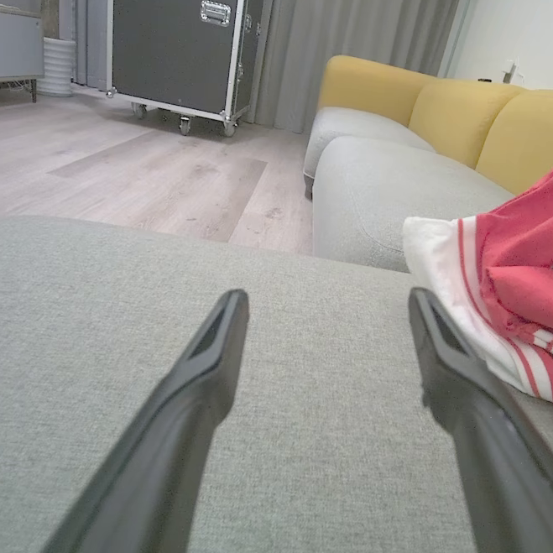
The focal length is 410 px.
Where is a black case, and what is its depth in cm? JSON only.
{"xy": [175, 25], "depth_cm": 219.8}
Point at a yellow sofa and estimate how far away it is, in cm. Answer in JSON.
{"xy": [460, 109], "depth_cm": 186.5}
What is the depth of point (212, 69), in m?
2.303
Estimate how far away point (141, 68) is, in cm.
227.8
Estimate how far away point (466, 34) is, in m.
2.862
